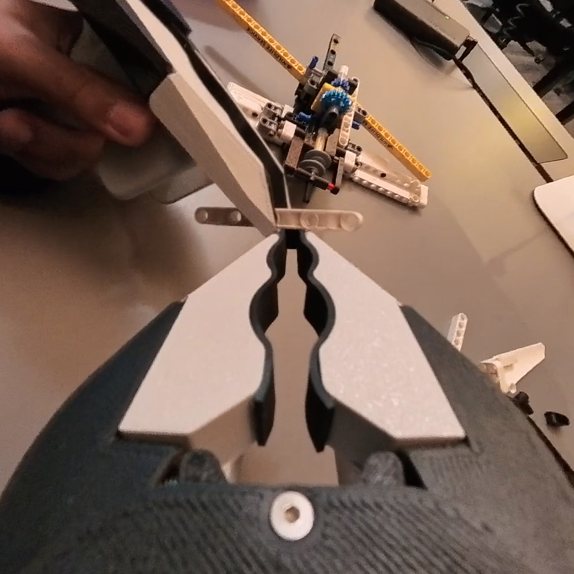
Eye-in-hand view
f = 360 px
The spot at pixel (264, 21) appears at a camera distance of 14 in.
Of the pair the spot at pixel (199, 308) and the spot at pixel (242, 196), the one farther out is the spot at pixel (242, 196).
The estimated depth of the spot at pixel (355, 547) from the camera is 2 in.
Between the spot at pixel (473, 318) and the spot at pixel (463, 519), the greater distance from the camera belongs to the spot at pixel (473, 318).
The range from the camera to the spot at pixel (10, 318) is 7 in.
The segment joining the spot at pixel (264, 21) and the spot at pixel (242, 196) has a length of 13 in.
